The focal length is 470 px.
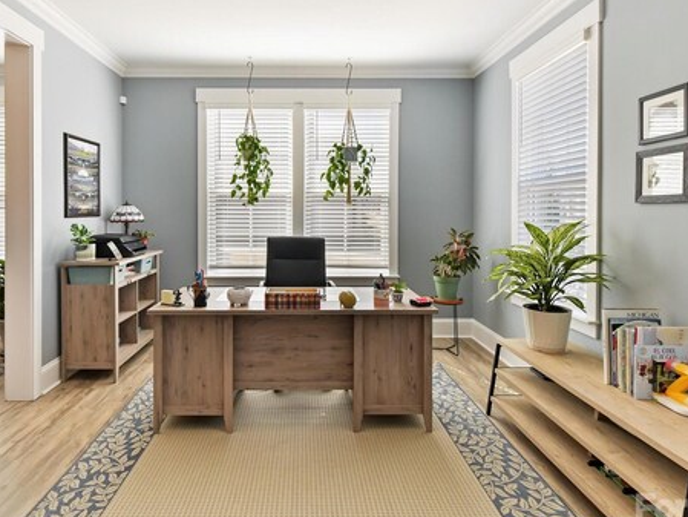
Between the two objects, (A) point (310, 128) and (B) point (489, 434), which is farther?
(A) point (310, 128)

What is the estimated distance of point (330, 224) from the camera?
4.88 m

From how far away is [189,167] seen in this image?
15.3 feet

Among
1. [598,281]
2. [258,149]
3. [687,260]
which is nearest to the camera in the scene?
[687,260]

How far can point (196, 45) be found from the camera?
12.7 ft

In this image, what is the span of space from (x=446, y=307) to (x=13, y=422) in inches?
152

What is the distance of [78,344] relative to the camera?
3.50 metres

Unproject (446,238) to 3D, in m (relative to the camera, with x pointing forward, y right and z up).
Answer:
(4.99, 1.05, 0.23)

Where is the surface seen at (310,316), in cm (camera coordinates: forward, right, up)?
(293, -22, -35)

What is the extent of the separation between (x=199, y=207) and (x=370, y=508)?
3394 mm

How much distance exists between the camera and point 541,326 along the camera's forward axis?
2805mm

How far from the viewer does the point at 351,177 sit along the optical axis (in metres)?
4.63

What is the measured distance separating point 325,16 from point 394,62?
4.42ft

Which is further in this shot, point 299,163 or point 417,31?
point 299,163

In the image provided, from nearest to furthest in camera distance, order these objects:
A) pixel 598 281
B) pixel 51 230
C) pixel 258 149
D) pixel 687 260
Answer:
pixel 687 260 < pixel 598 281 < pixel 51 230 < pixel 258 149

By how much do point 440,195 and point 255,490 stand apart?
137 inches

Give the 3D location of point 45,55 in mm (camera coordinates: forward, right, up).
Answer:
(3065, -2152, 1455)

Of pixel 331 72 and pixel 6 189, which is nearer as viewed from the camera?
pixel 6 189

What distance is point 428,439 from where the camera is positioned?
2.86 m

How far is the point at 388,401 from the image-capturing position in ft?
9.72

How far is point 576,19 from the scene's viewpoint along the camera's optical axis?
2.96 meters

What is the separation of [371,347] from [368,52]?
277cm

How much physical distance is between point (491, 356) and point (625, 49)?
2.73 meters
